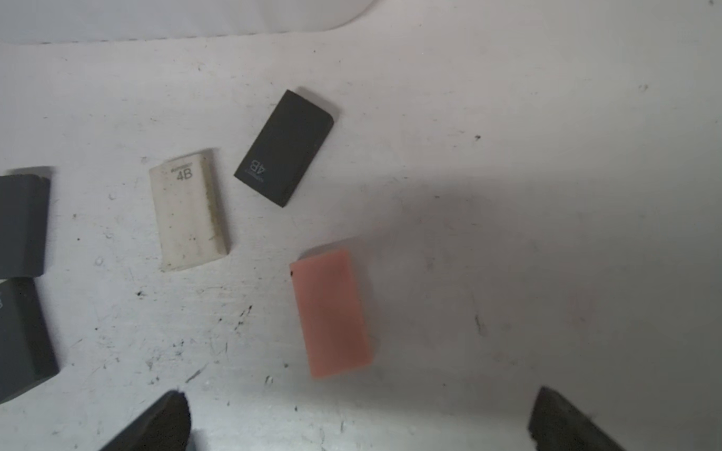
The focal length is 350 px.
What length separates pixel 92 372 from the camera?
0.523 ft

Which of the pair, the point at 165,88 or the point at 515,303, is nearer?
the point at 515,303

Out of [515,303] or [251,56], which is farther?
[251,56]

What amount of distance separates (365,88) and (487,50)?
60 millimetres

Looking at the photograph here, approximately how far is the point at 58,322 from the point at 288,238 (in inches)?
4.41

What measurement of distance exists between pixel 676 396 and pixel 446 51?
164 millimetres

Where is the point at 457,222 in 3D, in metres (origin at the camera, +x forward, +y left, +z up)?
(0.156, -0.042, 0.001)

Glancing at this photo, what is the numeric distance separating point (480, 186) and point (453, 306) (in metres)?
0.050

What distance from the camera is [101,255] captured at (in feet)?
0.544

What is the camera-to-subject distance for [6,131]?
17.8 centimetres

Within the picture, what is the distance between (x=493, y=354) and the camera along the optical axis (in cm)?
14.9

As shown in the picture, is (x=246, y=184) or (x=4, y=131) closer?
(x=246, y=184)

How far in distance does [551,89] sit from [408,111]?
0.065 meters

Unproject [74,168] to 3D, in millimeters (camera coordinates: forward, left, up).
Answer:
(172, 141, 27)

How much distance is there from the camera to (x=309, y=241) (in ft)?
0.525

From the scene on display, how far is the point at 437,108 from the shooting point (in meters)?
0.163

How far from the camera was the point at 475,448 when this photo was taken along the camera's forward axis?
0.145m

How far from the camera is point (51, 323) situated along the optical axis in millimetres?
163

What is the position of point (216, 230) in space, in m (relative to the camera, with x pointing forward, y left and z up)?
(0.156, 0.064, -0.002)

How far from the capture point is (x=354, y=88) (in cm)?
16.7

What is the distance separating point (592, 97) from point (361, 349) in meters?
0.145
